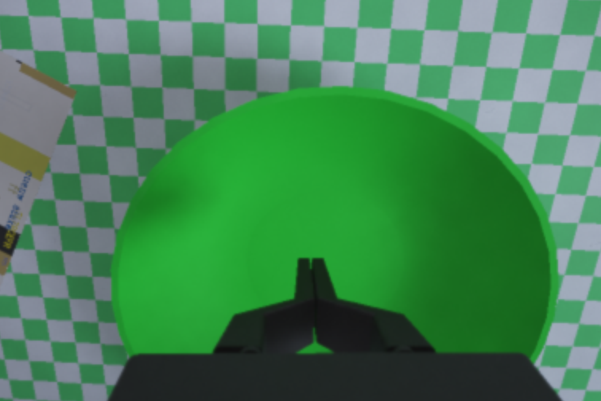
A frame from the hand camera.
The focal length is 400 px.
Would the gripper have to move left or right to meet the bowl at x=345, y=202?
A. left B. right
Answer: B
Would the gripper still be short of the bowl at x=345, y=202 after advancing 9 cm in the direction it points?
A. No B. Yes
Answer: A
